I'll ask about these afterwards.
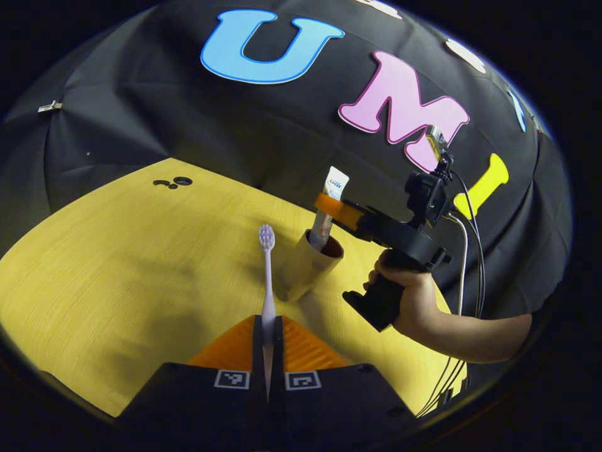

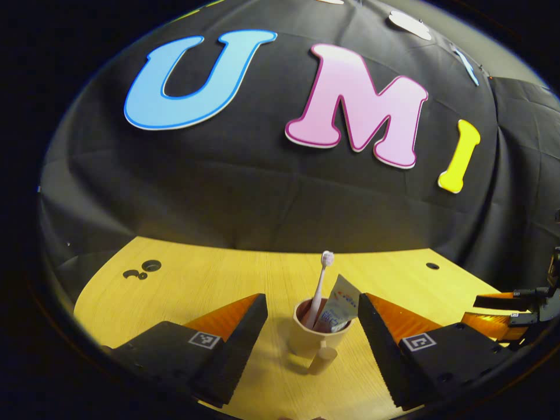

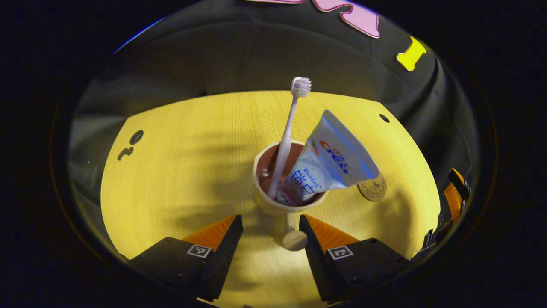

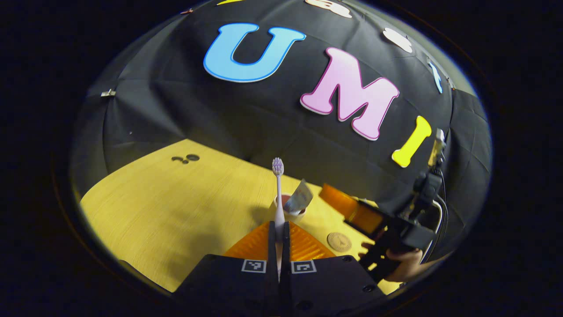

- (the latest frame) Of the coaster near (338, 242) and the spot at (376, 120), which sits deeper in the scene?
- The spot at (376, 120) is the more distant one.
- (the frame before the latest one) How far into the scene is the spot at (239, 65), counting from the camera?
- Maybe 249 mm.
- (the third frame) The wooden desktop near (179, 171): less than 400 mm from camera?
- Yes
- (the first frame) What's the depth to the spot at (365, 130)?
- It's roughly 449 mm from the lens.
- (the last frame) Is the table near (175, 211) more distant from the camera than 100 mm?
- Yes
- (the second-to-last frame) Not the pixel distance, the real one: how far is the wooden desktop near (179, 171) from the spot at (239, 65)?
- approx 293 mm
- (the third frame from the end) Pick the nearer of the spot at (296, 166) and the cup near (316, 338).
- Looks like the cup near (316, 338).
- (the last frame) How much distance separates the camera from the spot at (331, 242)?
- I'd say 312 mm.
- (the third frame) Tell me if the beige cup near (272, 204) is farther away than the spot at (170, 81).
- No
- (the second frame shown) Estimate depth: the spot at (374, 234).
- 510 mm.
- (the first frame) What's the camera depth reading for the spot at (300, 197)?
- 610 mm or so.
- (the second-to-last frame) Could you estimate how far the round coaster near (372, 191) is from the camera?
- 219 mm from the camera.
